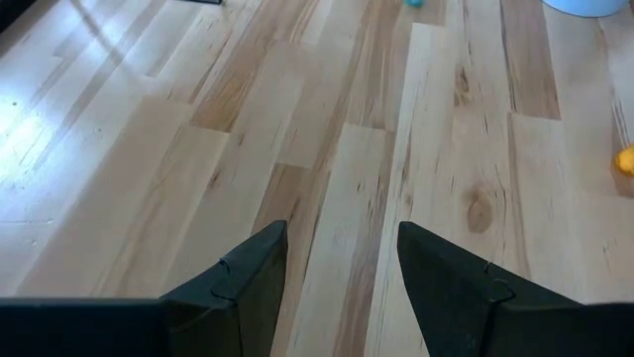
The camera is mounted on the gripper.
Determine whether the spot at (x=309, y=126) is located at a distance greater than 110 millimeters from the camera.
yes
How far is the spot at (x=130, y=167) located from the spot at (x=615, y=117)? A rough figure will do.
398 millimeters
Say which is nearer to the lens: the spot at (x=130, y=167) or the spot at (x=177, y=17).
the spot at (x=130, y=167)
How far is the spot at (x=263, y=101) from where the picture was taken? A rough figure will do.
278 millimeters
